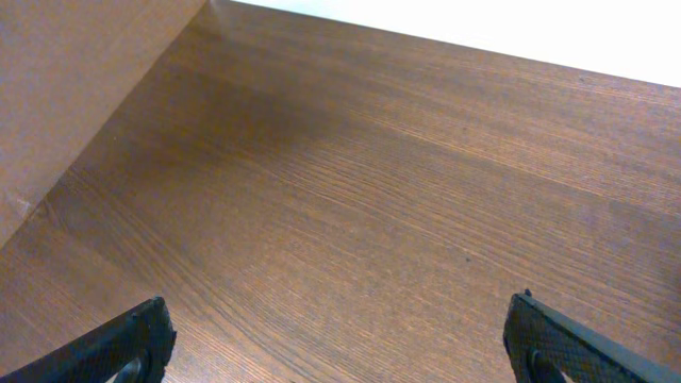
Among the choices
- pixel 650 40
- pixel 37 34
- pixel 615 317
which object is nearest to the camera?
pixel 615 317

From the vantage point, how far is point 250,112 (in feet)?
1.508

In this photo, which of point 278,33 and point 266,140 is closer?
point 266,140

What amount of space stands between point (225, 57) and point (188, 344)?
0.395 meters

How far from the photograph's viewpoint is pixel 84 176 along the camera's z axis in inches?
18.52

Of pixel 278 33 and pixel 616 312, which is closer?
pixel 616 312

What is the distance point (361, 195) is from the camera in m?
0.375

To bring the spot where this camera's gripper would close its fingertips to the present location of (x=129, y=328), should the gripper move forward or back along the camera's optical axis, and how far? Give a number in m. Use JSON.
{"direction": "back", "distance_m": 0.019}

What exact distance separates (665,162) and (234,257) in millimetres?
438

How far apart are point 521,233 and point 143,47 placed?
22.71 inches

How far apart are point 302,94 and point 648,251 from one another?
0.398 meters

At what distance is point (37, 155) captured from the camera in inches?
17.60

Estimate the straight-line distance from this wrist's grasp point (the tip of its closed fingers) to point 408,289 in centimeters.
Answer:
24.4

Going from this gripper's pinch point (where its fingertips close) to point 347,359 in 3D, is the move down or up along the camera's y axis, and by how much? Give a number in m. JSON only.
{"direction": "down", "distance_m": 0.116}

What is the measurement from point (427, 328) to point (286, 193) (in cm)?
20.4

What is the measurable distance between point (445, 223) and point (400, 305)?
0.300ft

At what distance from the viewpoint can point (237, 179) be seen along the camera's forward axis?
1.367 feet

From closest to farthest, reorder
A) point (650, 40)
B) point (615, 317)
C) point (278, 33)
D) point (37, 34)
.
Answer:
point (615, 317) → point (650, 40) → point (37, 34) → point (278, 33)

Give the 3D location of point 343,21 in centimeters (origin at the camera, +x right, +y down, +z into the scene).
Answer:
(0.2, -24.8, 50.0)

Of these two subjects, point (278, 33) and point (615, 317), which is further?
point (278, 33)

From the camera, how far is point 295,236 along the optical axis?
1.213 ft

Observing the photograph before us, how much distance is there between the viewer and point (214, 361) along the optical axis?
331mm

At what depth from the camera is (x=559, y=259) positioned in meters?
0.309

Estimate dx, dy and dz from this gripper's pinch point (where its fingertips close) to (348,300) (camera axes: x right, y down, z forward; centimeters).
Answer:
(0.8, 7.0, 23.5)

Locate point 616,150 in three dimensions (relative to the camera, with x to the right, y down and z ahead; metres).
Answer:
(0.274, -0.042, 0.340)

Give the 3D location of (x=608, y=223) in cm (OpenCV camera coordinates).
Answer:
(24.4, 2.9, 31.3)

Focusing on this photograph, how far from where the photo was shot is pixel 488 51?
1.394 ft
